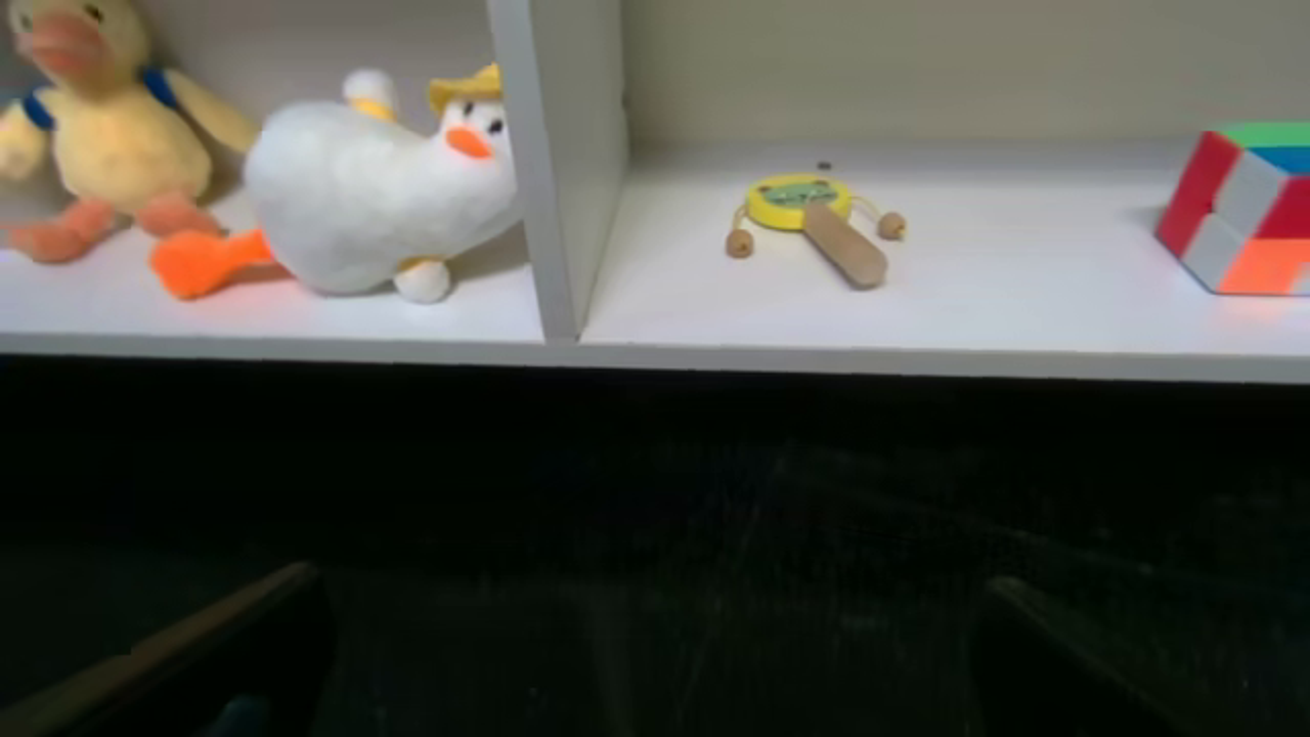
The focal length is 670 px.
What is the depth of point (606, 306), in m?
0.267
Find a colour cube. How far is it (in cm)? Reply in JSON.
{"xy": [1245, 205], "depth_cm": 23.9}
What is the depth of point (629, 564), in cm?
27.4
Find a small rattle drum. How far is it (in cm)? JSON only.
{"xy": [815, 222], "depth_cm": 29.0}
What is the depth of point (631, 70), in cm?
34.8
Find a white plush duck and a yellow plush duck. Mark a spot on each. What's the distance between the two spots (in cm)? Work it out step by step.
White plush duck: at (379, 189), depth ≈ 24.0 cm
Yellow plush duck: at (89, 127), depth ≈ 31.6 cm
Gap across the image ≈ 17.8 cm
Depth gap = 31.6 − 24.0 = 7.6 cm
Straight-line distance = √(gap across the image² + depth gap²) = √(17.8² + 7.6²) = 19.4 cm
